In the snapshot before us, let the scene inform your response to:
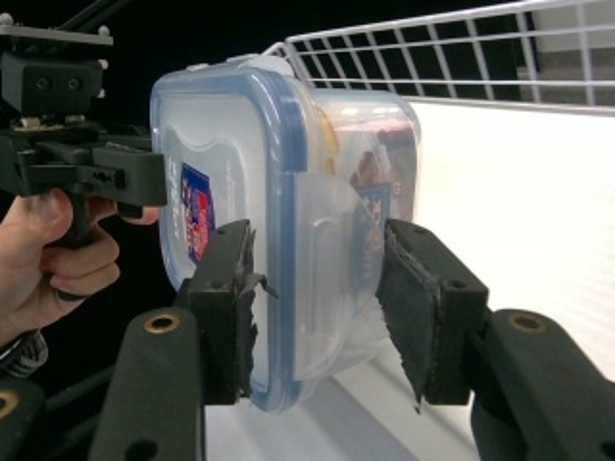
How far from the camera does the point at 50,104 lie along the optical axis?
231 mm

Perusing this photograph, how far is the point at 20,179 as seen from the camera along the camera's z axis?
0.193 m

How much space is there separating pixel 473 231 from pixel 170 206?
0.323 meters

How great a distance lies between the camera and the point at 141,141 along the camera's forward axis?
229 mm

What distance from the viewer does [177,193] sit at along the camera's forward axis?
18.8 cm

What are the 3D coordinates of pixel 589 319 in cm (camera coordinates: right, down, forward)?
(20.6, 6.6, 31.8)

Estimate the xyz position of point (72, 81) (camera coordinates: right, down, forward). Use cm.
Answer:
(-13.8, -8.7, 23.5)

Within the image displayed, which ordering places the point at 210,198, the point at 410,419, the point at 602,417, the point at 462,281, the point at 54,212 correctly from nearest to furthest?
the point at 602,417
the point at 462,281
the point at 210,198
the point at 54,212
the point at 410,419

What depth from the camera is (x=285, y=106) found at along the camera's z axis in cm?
8.8

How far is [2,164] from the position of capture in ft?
0.665

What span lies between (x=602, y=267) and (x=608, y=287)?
0.060 ft

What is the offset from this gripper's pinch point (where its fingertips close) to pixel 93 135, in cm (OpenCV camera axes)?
(-12.9, -6.3, 12.7)

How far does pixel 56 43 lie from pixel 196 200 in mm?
153

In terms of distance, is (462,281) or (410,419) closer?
(462,281)

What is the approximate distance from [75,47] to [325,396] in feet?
1.107

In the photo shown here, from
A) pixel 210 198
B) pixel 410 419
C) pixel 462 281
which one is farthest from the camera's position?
pixel 410 419

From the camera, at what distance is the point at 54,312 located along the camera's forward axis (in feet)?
0.868

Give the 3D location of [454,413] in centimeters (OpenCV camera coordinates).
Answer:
(10.7, 13.5, 31.3)

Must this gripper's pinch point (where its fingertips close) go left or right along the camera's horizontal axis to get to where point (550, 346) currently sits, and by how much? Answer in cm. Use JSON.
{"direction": "right", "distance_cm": 3.4}

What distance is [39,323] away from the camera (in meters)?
0.266

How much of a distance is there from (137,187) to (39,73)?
108 mm

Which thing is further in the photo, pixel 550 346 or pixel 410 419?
pixel 410 419

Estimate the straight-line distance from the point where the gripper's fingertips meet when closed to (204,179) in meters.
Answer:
0.064

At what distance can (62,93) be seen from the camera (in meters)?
0.234

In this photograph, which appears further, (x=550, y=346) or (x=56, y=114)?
(x=56, y=114)

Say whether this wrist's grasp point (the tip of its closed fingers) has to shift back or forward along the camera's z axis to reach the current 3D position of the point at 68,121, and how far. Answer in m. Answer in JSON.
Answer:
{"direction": "forward", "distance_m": 0.130}

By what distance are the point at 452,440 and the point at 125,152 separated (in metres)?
0.285
